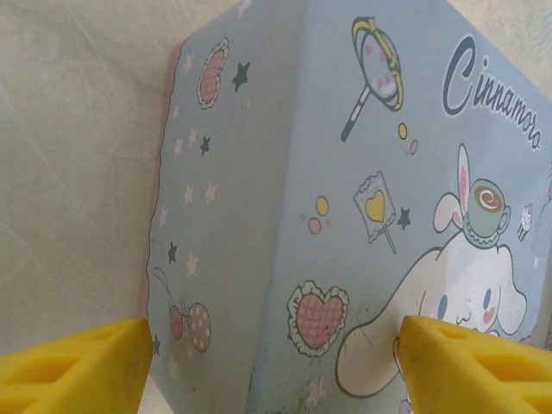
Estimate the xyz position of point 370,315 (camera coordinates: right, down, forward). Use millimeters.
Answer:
(24, 26, 83)

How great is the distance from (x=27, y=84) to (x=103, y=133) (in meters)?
0.023

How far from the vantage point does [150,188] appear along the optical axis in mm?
119

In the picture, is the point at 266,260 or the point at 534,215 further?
the point at 534,215

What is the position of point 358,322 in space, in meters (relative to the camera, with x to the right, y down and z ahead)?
(0.021, 0.027, 0.080)

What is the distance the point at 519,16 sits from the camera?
0.290 m

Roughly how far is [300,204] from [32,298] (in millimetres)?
90

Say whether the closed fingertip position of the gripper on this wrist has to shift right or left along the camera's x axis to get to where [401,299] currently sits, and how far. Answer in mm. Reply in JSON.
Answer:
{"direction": "right", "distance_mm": 34}

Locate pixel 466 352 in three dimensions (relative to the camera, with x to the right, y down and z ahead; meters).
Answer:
(0.041, 0.030, 0.070)

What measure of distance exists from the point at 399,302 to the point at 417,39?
0.066 metres

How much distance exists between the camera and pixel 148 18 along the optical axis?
0.112m

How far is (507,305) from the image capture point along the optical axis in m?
0.135

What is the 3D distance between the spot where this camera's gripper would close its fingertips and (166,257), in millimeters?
38

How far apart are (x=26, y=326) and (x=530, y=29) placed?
16.71 inches

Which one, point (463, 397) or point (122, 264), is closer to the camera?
point (463, 397)

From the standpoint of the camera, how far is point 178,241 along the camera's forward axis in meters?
0.094

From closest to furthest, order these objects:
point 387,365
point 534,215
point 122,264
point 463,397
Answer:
point 463,397 < point 387,365 < point 122,264 < point 534,215

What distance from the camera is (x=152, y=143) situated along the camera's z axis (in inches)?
4.62

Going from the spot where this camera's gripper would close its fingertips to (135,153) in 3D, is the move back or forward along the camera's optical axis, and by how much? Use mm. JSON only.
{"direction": "forward", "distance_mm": 22}

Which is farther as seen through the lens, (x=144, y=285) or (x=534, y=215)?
(x=534, y=215)

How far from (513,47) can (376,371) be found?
1.074ft

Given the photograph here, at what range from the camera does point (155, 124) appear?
4.62 inches

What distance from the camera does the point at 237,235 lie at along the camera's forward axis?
73 millimetres

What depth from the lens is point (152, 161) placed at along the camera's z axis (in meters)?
0.118

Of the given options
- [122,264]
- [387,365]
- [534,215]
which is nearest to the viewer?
[387,365]

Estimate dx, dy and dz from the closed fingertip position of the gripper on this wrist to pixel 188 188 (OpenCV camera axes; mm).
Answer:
(-23, -41, 0)
